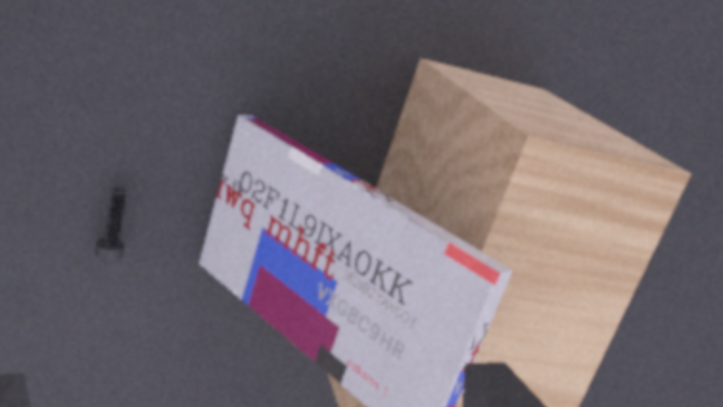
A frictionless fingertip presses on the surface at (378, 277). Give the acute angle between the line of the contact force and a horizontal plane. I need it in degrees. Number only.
32
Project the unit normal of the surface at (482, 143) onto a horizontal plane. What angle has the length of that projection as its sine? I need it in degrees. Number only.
90
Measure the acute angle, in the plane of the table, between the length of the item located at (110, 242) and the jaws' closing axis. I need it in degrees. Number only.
76
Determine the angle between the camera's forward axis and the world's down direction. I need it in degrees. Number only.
29
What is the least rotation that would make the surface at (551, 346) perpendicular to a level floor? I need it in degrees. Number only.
90
